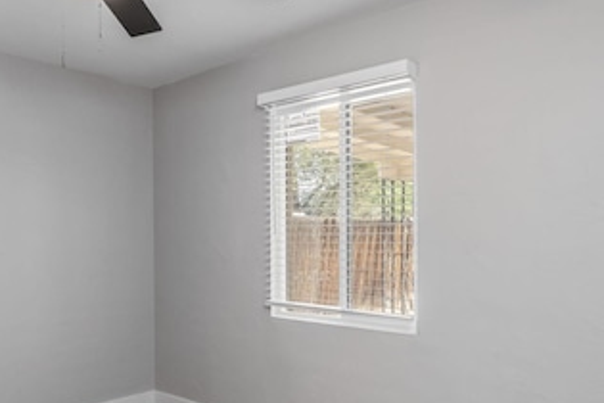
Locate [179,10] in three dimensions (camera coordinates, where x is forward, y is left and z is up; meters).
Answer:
(2.85, 0.60, 0.93)

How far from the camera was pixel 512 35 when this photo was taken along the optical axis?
2420 millimetres

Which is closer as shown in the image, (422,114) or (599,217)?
(599,217)

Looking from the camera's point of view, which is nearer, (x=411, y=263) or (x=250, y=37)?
(x=411, y=263)

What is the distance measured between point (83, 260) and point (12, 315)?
0.56 m

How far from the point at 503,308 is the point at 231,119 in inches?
83.0

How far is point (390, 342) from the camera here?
275 centimetres

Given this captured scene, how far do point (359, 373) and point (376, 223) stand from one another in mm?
807

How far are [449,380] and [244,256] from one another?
1533 mm

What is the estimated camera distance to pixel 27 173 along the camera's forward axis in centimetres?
360

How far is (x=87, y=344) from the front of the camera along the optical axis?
12.5ft

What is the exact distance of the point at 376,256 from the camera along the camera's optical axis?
288 cm

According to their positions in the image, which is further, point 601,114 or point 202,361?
point 202,361

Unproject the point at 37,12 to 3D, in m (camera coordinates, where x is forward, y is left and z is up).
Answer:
(2.91, 1.31, 0.92)

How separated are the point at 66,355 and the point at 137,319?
0.55m

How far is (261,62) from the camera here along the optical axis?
3.47 m

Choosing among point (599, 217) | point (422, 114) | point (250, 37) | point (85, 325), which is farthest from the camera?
point (85, 325)

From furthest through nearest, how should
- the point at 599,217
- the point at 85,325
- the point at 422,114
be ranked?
the point at 85,325 > the point at 422,114 > the point at 599,217

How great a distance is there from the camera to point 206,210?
3.79 meters

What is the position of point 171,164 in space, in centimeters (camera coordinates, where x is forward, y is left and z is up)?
(408, 93, 25)

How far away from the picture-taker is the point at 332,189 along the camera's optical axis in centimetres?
311

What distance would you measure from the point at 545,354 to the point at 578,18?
1.38 metres

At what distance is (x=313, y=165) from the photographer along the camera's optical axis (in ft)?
10.5
